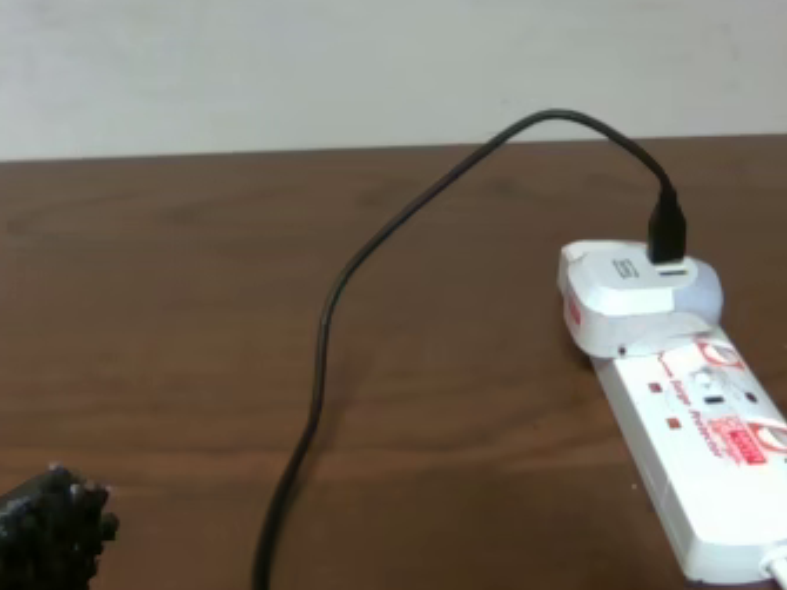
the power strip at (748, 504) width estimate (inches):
2.5
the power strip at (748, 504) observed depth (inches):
10.9
